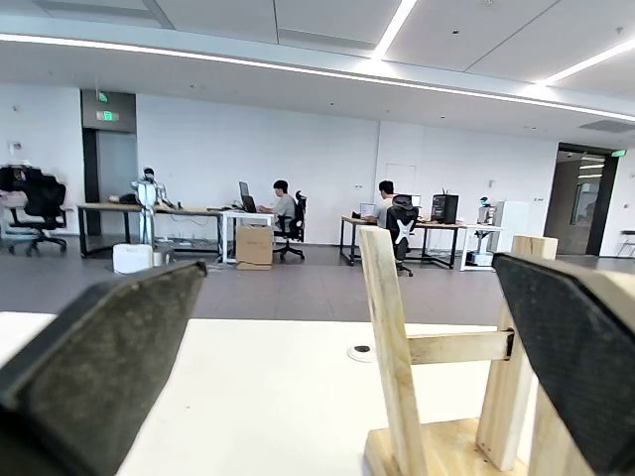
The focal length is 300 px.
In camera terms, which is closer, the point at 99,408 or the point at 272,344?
the point at 99,408

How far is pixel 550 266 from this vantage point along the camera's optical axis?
7.1 cm

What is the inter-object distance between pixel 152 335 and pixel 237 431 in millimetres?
327

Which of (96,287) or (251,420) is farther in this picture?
(251,420)

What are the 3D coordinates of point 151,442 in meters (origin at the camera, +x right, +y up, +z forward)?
(-0.188, -0.194, 0.308)

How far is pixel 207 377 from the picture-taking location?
0.420 meters

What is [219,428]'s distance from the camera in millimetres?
333

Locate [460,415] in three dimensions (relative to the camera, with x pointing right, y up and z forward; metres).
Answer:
(0.162, -0.208, 0.387)

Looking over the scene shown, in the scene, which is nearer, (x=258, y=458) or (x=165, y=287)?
(x=165, y=287)

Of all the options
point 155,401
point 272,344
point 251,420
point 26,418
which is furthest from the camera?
point 272,344

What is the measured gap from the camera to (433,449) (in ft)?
0.955

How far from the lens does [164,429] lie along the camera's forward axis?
1.066 feet

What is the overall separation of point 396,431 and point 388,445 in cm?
6.6

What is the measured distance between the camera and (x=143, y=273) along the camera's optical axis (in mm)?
68

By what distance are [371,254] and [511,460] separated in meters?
0.231

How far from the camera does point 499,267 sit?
0.297ft

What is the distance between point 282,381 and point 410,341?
25.8cm

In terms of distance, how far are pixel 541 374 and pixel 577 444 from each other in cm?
1.6

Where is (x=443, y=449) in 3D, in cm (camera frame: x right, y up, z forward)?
(10.5, -19.1, 29.2)

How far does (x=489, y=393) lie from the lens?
0.924ft

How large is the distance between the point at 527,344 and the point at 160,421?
0.391 m

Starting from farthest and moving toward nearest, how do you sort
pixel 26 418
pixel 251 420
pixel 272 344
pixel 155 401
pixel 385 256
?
pixel 272 344 > pixel 251 420 > pixel 385 256 > pixel 155 401 > pixel 26 418

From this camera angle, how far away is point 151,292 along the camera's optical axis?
65mm
